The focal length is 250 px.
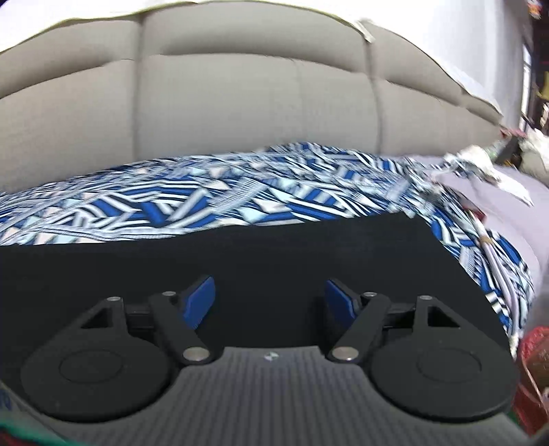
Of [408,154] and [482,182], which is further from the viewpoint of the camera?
[408,154]

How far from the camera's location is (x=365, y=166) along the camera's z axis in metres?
0.459

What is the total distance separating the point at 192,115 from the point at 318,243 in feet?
1.332

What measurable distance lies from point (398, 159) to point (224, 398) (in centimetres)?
76.7

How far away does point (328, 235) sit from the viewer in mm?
230

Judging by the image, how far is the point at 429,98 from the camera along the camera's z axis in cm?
78.3

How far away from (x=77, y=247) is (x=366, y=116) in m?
0.713

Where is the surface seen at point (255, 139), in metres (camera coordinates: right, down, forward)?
(-0.036, -0.167, 0.532)

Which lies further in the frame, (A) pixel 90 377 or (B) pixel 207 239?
(B) pixel 207 239

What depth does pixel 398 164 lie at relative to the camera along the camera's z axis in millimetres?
512

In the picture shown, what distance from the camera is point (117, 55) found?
41.1cm

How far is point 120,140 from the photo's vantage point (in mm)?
443

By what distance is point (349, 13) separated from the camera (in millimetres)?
616

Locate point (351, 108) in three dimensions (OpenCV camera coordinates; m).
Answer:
(0.209, -0.287, 0.615)

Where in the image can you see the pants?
(241, 261)

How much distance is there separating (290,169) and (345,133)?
0.311 meters

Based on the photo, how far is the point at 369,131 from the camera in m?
0.660

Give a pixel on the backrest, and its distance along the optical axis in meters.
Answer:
(223, 103), 0.493 meters

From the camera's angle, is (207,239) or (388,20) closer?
(207,239)
